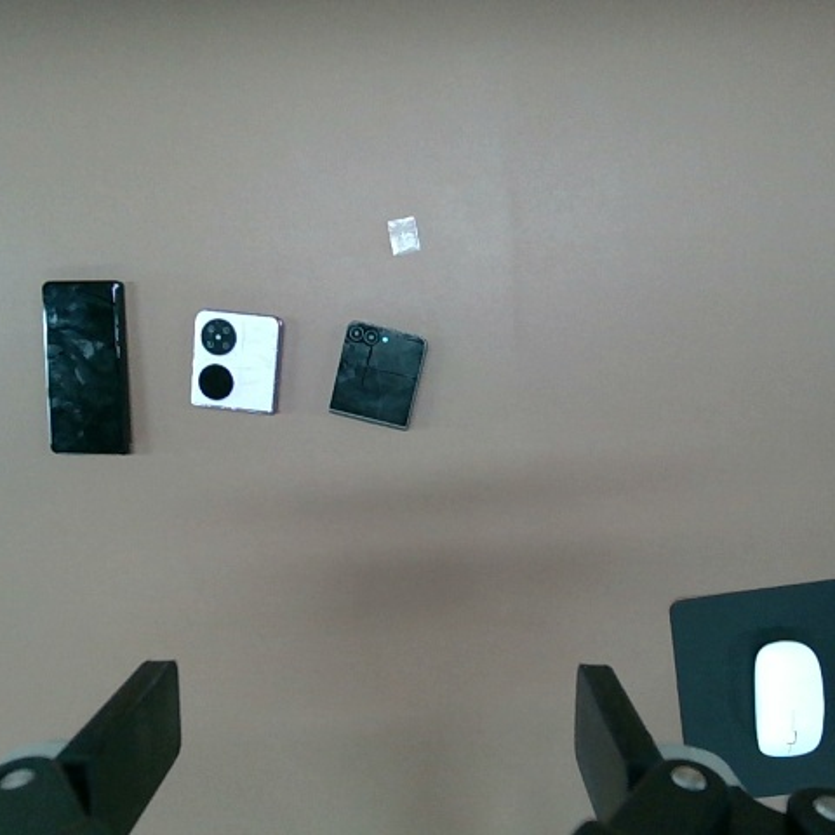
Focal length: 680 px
<question>Width of the slab located at (89,366) please. Round it.</question>
<answer>Just about 3 inches.</answer>
<question>What depth does the camera see the white mouse at? Round it.</question>
<answer>24 inches or so.</answer>
